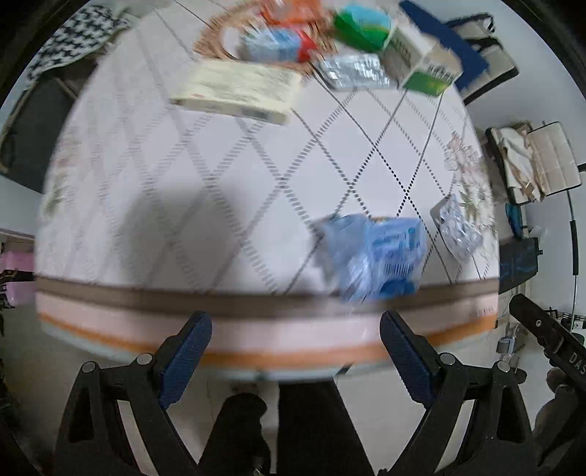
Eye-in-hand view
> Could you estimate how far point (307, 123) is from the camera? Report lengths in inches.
about 8.2 in
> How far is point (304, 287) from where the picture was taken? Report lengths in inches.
about 7.6 in
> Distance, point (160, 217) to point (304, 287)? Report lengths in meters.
about 0.149 m
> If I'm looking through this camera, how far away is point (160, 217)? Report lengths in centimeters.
about 18.2 cm
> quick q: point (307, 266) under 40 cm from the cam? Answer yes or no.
yes
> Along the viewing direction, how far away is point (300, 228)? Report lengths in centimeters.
about 19.7 cm
